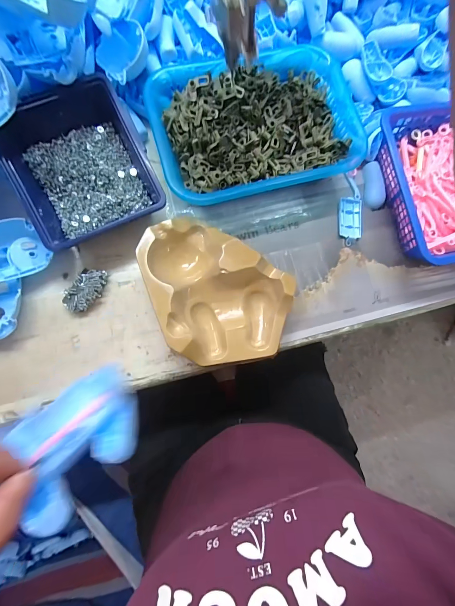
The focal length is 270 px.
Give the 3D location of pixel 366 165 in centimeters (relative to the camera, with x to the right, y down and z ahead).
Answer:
(20.5, -20.3, 40.2)

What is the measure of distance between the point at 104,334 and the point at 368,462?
41.87 inches

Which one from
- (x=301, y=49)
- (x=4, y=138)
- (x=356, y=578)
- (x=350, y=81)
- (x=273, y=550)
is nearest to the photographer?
(x=356, y=578)

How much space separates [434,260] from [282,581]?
347mm

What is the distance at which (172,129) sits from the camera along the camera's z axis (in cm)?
34.0

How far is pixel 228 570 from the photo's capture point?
18.4 cm

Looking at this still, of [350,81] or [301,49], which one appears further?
[350,81]

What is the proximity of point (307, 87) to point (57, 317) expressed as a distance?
43.1cm

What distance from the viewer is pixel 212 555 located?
193 mm

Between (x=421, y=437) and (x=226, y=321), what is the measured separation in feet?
3.965

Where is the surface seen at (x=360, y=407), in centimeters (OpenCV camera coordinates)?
(50.3, 39.4, 102.7)

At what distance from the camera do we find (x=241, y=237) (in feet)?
1.231

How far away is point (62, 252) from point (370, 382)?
1105mm

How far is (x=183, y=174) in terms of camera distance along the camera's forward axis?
1.180 feet

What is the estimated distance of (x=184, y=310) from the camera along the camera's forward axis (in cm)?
31.7

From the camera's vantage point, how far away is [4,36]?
0.293 meters

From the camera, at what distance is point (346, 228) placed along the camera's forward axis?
382 mm

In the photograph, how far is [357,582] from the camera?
0.536ft

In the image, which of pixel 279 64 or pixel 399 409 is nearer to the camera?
pixel 279 64

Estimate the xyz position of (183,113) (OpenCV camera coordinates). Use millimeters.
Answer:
(-55, -235, 337)

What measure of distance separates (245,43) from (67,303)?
31.6cm

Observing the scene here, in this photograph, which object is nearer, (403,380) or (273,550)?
(273,550)

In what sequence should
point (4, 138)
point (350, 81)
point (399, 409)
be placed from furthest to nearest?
point (399, 409)
point (350, 81)
point (4, 138)
